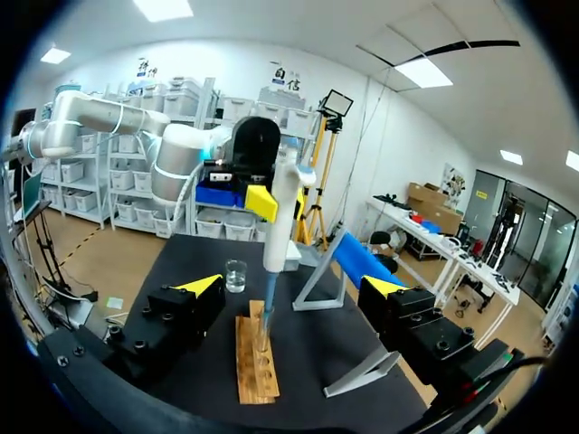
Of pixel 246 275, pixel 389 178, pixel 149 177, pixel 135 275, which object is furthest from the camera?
pixel 389 178

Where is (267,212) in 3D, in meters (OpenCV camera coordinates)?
(-0.026, 0.001, 0.188)

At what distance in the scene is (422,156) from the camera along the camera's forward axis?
2.889 meters

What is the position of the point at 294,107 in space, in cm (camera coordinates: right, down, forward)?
(1.3, -131.7, 216.8)

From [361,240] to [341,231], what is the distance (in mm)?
2844

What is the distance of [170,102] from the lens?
138.0 cm

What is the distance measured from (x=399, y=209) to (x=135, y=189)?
313.3 centimetres

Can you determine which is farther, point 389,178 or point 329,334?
point 389,178

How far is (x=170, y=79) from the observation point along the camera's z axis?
1288mm

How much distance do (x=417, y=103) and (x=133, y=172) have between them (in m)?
4.294

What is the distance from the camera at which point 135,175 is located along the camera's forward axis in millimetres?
1516

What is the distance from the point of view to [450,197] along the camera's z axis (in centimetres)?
340.5

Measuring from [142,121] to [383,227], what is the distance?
3388 mm

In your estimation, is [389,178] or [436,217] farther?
[389,178]

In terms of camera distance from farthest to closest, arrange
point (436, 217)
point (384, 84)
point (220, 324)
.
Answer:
1. point (436, 217)
2. point (384, 84)
3. point (220, 324)

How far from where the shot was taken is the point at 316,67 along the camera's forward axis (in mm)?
2024

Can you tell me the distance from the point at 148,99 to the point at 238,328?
217.7 centimetres

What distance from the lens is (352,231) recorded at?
3016mm

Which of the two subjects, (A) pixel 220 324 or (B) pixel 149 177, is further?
(B) pixel 149 177

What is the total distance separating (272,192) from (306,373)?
40.5 centimetres

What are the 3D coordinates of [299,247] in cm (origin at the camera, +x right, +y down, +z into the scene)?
(2.9, 16.4, 85.8)

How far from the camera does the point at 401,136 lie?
8.710ft

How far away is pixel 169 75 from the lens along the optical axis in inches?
63.25
